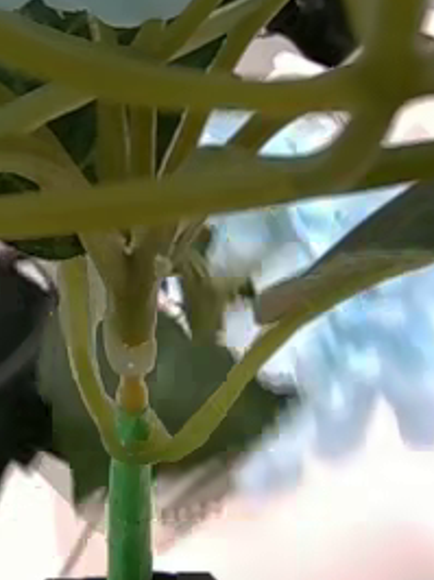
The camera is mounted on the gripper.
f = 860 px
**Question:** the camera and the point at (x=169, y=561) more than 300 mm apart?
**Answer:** Yes.

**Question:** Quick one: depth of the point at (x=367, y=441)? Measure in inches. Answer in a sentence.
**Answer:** From the viewpoint of this photo, the point at (x=367, y=441) is 22.9 in away.

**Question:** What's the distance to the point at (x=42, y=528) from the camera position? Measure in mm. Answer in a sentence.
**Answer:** The point at (x=42, y=528) lies at roughly 767 mm from the camera.

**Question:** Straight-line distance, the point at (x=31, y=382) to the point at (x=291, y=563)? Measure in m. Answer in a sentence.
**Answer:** The distance from the point at (x=31, y=382) to the point at (x=291, y=563) is 0.285 m.

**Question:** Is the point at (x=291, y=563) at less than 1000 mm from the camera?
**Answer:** Yes.

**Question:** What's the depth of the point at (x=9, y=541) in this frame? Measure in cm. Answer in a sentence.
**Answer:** The point at (x=9, y=541) is at a depth of 78.9 cm.

